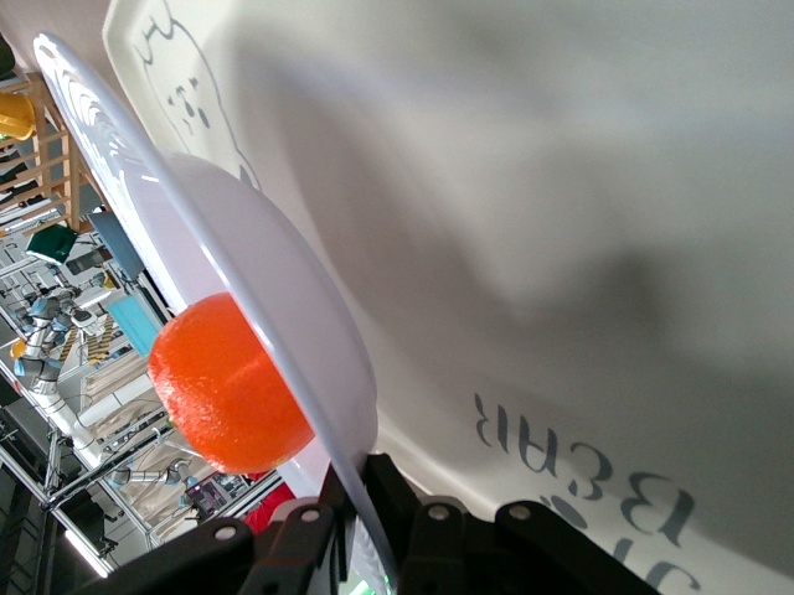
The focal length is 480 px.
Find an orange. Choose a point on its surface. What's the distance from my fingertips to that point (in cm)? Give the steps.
Where the fingertips would meet: at (368, 474), depth ≈ 16.4 cm
Orange: at (221, 389), depth ≈ 16.0 cm
Forward = object depth - fingertip depth = 16.0 - 16.4 = -0.4 cm
Right of the fingertips ≈ -4.9 cm
Down from the fingertips ≈ -3.0 cm
Distance = √(forward² + right² + down²) = √((-0.4)² + (-4.9)² + (-3.0)²) = 5.8 cm
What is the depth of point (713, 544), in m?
0.120
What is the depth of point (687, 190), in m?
0.080
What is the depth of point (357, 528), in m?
0.158
